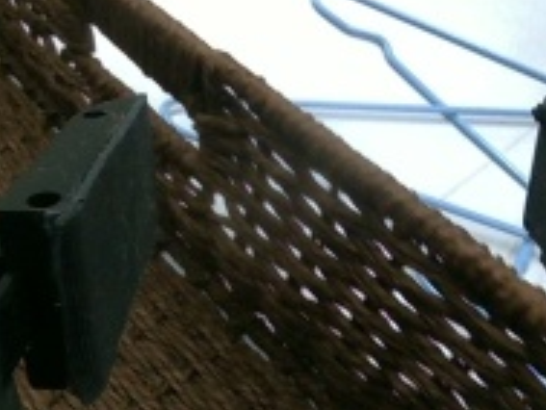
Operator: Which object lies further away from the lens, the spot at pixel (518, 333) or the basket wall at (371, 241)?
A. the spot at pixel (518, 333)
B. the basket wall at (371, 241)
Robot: B. the basket wall at (371, 241)
